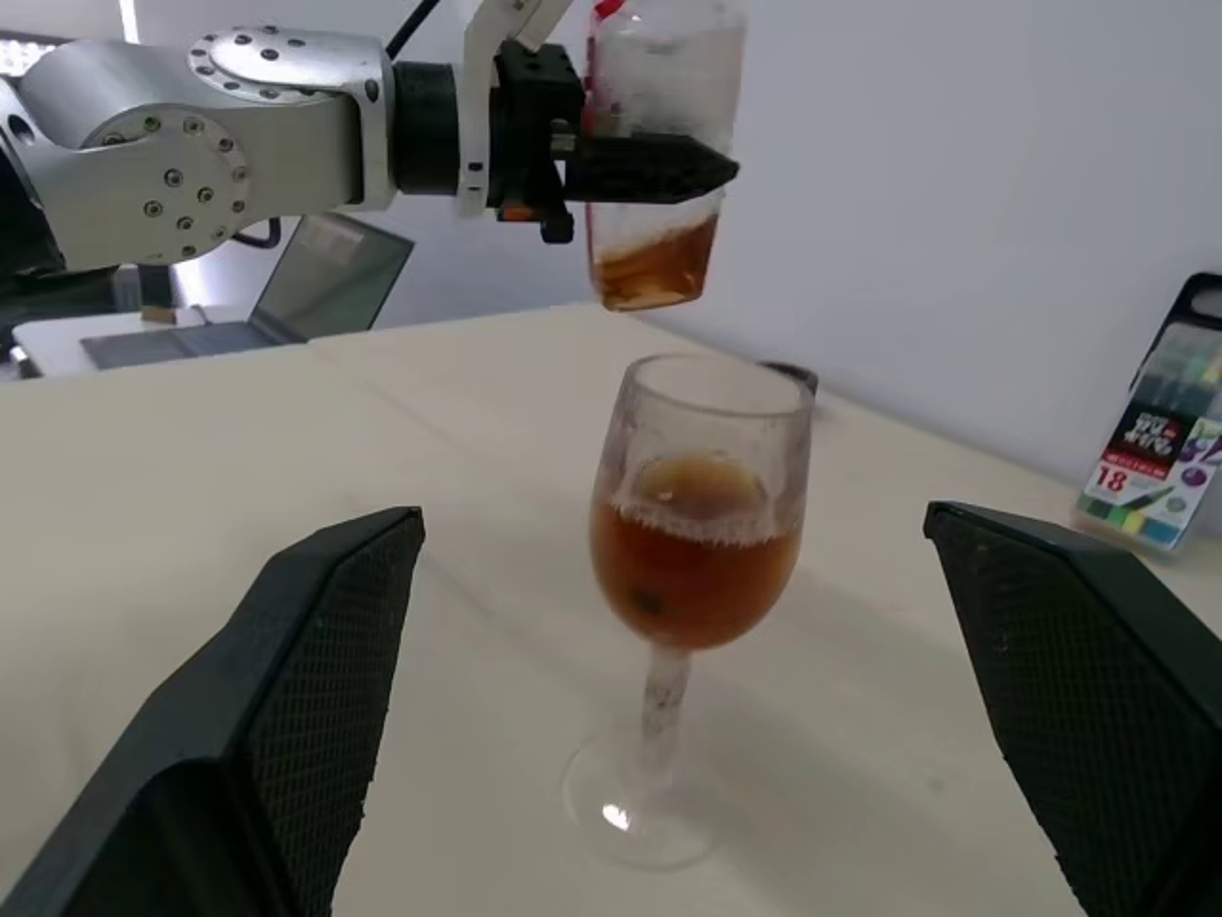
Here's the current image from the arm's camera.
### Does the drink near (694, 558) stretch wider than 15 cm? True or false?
False.

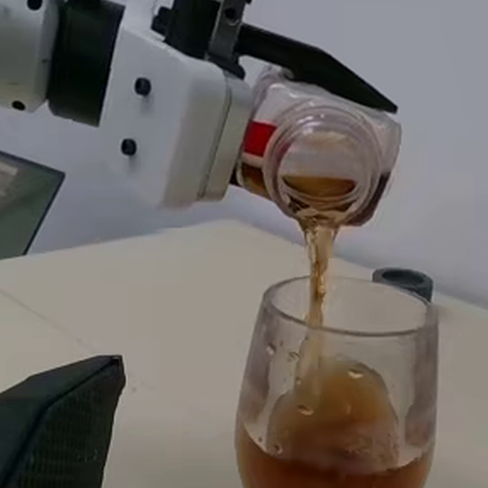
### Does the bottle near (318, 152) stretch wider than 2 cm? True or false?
True.

